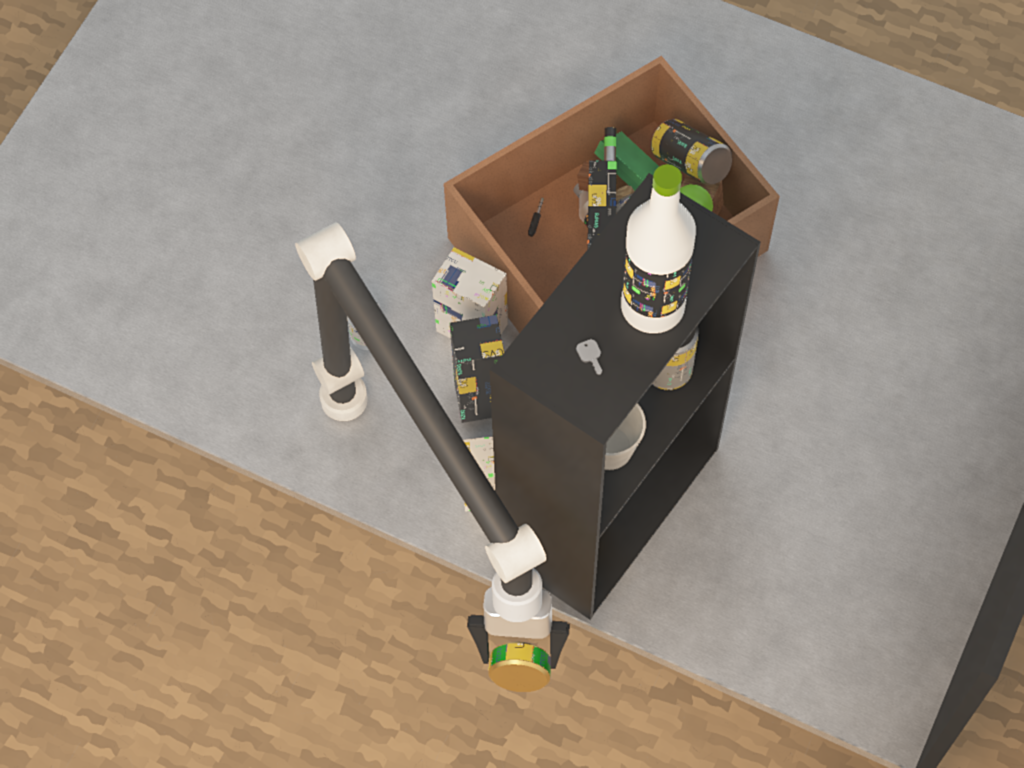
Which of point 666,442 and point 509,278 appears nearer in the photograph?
point 666,442

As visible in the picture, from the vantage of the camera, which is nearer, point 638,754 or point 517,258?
point 517,258

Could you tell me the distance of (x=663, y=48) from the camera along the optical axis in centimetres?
342.2

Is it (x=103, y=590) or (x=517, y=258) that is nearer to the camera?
(x=517, y=258)

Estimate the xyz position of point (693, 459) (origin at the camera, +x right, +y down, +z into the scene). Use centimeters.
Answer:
(26.9, 11.2, 311.2)

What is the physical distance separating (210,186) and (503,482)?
0.847 meters

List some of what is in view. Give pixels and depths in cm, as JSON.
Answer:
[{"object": "key", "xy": [590, 354], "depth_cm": 247.5}, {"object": "battery", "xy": [610, 144], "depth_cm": 321.2}]

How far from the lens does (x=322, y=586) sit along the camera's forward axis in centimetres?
369.0

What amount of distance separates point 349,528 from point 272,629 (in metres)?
0.227

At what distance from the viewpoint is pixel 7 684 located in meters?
3.621

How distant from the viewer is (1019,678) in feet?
11.837

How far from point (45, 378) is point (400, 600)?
0.810 meters

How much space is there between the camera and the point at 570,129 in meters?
3.208

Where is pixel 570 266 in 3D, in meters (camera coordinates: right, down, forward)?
(0.091, -0.182, 3.253)

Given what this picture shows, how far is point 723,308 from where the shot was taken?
8.961 ft

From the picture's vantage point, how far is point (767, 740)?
3.567 metres

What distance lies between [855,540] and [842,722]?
27.5cm

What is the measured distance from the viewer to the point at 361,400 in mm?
3127
